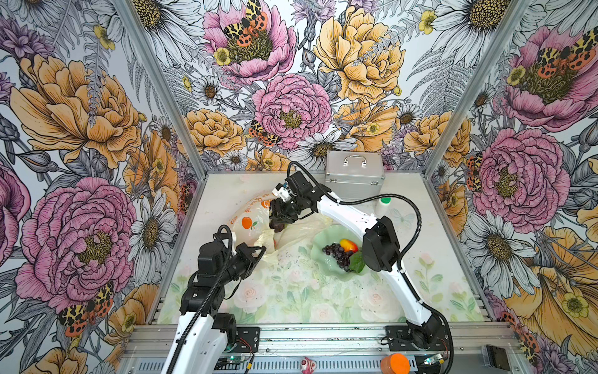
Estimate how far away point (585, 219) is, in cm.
57.7
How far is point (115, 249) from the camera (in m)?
0.70
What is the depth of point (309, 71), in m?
0.91
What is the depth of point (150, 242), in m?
0.86
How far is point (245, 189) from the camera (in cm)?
118.0
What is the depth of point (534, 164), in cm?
70.3
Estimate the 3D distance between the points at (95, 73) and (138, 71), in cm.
19.6
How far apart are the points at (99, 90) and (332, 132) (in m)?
0.83
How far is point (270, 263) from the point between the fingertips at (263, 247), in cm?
5.5
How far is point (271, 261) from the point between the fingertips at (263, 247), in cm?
5.5
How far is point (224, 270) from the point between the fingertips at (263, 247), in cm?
16.5
